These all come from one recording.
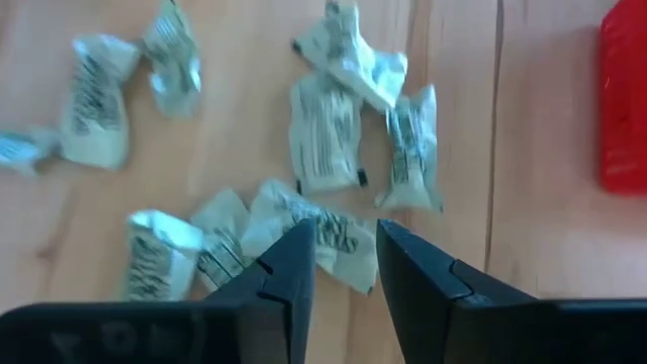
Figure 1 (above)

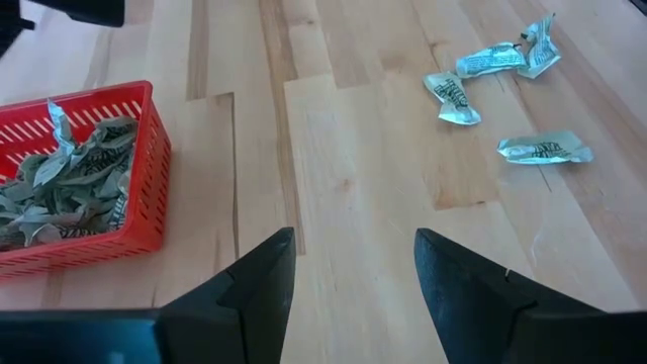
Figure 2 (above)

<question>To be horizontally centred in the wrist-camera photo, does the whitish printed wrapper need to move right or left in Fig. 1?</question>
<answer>Right</answer>
